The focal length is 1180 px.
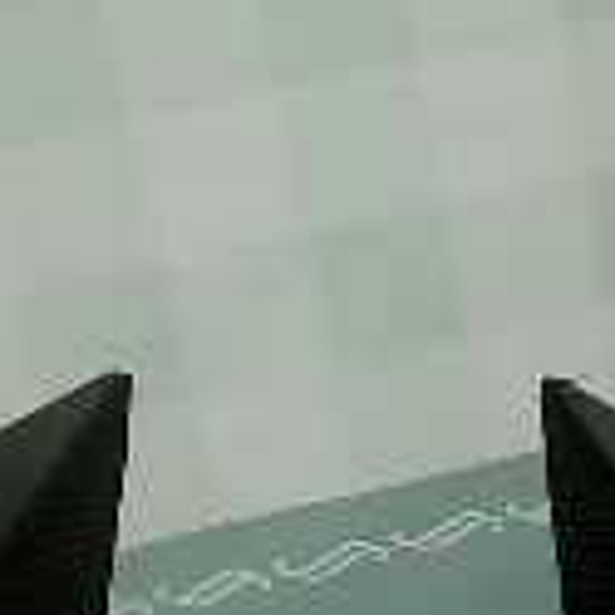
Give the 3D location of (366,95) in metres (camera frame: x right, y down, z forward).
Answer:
(0.016, -0.056, 0.312)

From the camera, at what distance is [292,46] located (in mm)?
307

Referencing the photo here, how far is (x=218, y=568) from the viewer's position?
347mm

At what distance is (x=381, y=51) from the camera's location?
0.309 m

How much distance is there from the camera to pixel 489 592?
0.358 metres

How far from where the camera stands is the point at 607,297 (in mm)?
335

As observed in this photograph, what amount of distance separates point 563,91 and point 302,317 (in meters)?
0.095

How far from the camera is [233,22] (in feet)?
0.996

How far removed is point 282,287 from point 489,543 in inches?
3.97

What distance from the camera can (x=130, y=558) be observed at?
0.343 m

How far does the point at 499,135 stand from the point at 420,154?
0.022 m

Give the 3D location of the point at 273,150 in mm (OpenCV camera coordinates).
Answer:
(-9, -42, 314)

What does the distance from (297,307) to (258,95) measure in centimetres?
5.9

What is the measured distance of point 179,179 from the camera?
0.314m

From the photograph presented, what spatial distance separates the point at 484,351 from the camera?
1.103 feet

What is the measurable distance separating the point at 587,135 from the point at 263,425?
0.398 feet

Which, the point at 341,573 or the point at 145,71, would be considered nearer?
the point at 145,71

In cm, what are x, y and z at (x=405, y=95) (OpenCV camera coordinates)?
(2.6, -5.7, 31.3)
